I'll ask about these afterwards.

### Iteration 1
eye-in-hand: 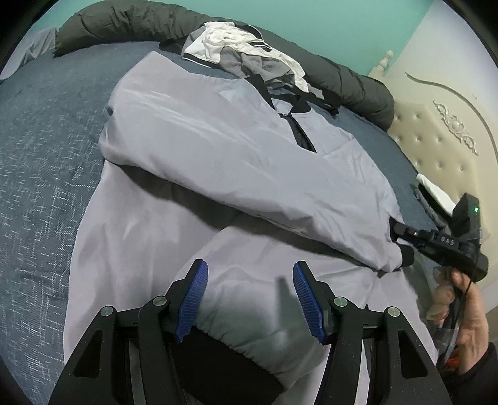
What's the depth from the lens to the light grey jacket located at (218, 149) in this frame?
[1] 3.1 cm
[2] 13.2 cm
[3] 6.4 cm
2

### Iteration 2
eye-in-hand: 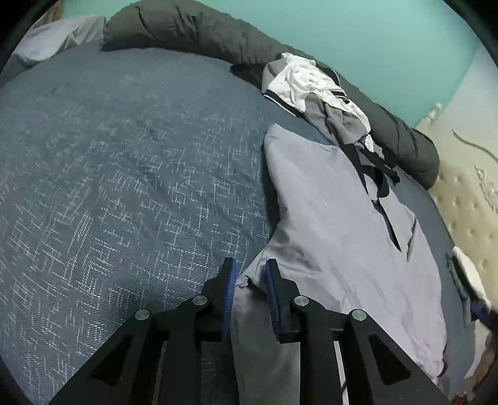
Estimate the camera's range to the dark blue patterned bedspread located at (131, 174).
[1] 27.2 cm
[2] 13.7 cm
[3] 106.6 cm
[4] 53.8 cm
2

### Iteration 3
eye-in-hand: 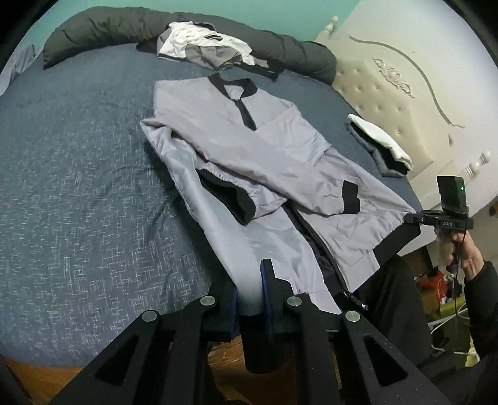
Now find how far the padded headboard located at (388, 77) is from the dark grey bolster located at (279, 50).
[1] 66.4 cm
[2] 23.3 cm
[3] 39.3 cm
1
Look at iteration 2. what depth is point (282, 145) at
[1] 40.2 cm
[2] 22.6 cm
2
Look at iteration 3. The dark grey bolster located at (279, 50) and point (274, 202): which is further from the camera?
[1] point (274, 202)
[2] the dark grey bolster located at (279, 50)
2
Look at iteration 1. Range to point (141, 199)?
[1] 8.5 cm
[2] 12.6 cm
2
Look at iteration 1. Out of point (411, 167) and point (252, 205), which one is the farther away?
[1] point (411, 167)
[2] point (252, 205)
1
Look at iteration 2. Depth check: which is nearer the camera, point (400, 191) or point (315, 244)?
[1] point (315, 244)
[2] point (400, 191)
1
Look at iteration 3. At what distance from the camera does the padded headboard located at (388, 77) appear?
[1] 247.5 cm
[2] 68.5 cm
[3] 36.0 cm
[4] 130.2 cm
2
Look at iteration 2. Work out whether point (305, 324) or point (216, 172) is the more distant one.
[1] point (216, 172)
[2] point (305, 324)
1
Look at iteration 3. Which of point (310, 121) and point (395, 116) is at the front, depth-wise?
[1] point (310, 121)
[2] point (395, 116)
1
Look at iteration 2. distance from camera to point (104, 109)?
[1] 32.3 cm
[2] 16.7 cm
2
